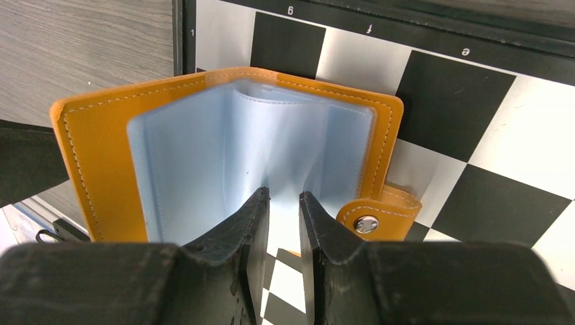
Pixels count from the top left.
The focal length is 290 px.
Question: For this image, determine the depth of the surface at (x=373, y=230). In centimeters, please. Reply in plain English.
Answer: The camera is separated from the surface at (x=373, y=230) by 12.3 centimeters.

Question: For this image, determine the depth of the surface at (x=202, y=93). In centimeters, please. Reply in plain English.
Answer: The camera is separated from the surface at (x=202, y=93) by 12.1 centimeters.

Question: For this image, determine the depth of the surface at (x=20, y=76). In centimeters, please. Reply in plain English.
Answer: The camera is separated from the surface at (x=20, y=76) by 30.9 centimeters.

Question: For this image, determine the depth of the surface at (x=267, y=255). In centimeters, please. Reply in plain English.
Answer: The camera is separated from the surface at (x=267, y=255) by 19.8 centimeters.

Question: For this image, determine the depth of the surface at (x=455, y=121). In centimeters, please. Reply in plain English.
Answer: The camera is separated from the surface at (x=455, y=121) by 11.2 centimeters.

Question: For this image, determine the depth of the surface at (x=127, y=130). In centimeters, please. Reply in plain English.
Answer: The camera is separated from the surface at (x=127, y=130) by 10.2 centimeters.

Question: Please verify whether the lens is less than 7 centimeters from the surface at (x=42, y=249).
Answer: yes

